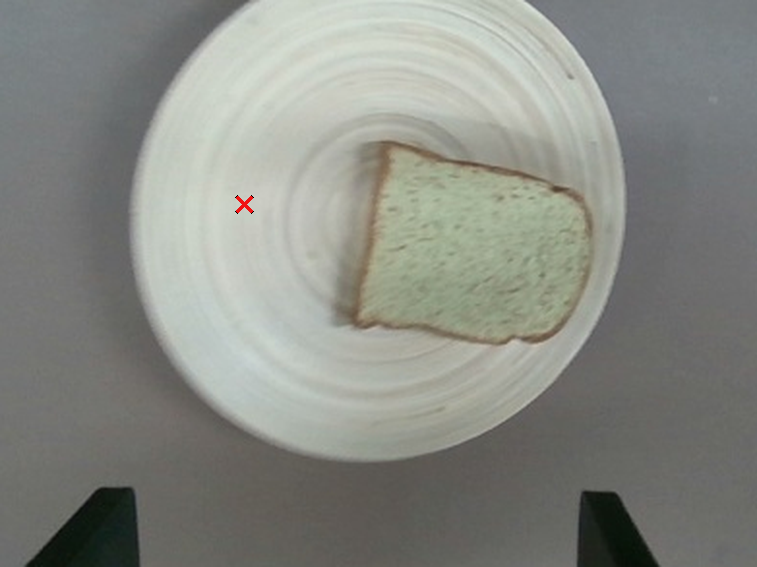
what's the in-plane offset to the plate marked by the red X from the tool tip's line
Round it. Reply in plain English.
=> Shift it 0.08 metres to the left and 0.07 metres up.
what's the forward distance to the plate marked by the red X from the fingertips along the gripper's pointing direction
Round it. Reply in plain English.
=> The plate marked by the red X is 0.29 metres ahead.
